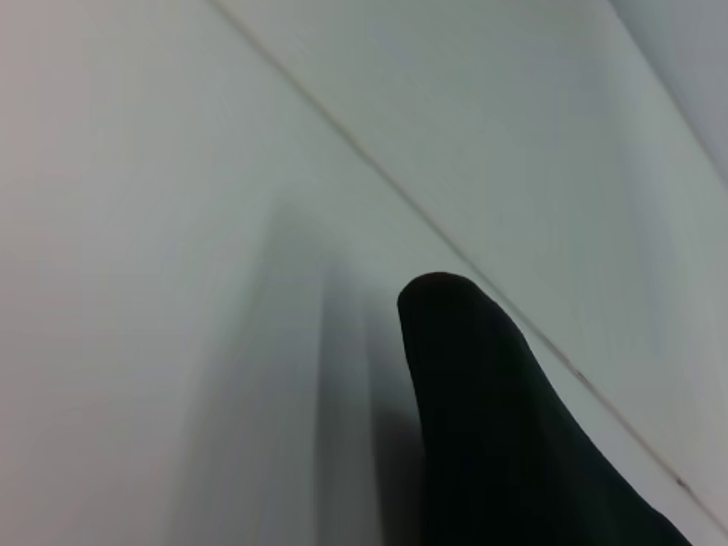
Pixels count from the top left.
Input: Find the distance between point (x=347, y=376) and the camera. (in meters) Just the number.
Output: 0.260
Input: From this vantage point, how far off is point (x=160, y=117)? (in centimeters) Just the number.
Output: 23.7
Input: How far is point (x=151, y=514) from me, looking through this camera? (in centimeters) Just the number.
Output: 18.2
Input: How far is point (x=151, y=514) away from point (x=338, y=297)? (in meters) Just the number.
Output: 0.104
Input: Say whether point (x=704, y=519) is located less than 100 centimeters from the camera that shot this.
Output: yep
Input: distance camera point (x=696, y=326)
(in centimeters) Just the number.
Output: 65.2
